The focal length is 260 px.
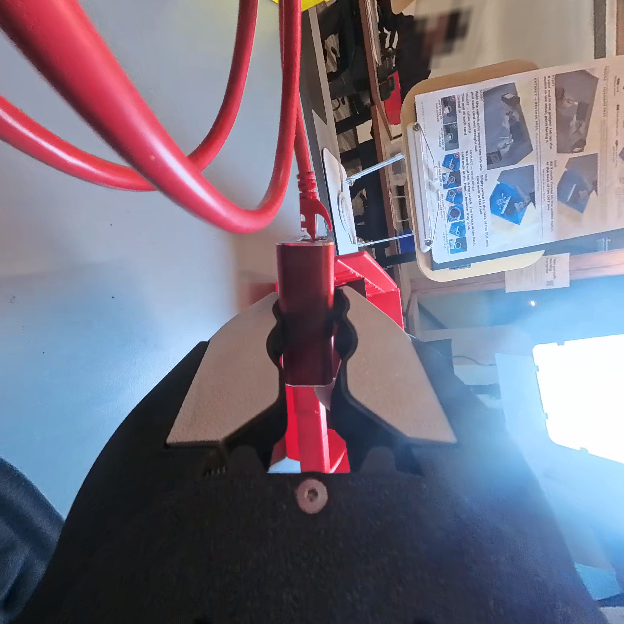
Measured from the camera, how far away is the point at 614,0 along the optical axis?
2.802 metres

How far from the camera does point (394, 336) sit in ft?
0.315

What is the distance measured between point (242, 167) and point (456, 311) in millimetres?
3349

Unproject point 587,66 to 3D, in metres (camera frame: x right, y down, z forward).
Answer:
(0.453, -0.405, 0.431)

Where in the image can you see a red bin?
[371,280]

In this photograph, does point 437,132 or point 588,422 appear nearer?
point 437,132

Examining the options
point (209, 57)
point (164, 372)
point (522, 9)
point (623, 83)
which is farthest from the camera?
point (522, 9)

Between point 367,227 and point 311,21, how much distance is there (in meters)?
1.287

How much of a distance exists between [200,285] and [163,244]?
3.7 centimetres

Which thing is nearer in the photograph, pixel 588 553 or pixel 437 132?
pixel 437 132

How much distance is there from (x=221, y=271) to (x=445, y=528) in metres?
0.212

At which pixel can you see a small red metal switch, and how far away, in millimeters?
[305,287], 108 millimeters

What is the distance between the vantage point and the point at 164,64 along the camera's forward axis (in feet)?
0.615

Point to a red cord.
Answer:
(135,135)

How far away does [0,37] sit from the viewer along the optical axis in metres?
0.112

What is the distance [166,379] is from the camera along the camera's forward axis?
7.9 centimetres

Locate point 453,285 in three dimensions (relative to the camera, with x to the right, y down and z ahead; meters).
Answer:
(1.357, -0.256, 2.504)

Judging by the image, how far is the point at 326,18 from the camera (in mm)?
1758

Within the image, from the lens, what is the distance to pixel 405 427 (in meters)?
0.065

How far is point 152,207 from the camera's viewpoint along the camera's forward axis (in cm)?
16.7
